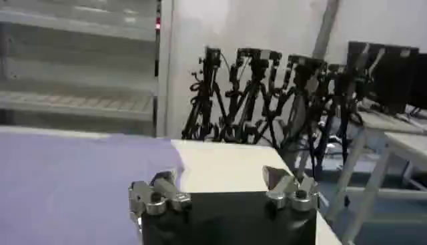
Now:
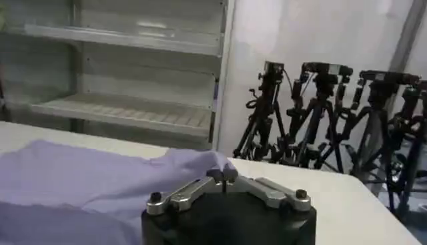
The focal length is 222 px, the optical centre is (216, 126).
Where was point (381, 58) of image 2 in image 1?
[306, 42]
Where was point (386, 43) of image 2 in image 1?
[311, 30]
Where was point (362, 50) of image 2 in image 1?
[292, 35]
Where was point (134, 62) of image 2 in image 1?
[68, 45]
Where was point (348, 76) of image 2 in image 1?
[278, 60]
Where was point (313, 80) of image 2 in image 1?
[249, 63]
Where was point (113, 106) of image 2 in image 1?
[49, 94]
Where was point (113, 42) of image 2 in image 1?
[40, 24]
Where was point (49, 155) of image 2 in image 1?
out of view
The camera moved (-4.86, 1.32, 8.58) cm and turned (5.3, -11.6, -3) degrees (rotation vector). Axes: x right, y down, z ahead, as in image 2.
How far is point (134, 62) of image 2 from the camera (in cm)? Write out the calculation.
In image 1: (68, 45)
Lens distortion: small
Corrected for the turn = (68, 45) rotated by (-5.3, 11.6, 3) degrees = (132, 69)
Parallax in y = 69 - 62 = 7 px, too small to triangulate
Depth ≈ 133.8 cm
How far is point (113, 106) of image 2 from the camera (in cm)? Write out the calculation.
In image 1: (49, 94)
Lens distortion: small
Corrected for the turn = (49, 94) rotated by (-5.3, 11.6, 3) degrees = (113, 111)
Parallax in y = 111 - 106 = 5 px, too small to triangulate
Depth ≈ 120.3 cm
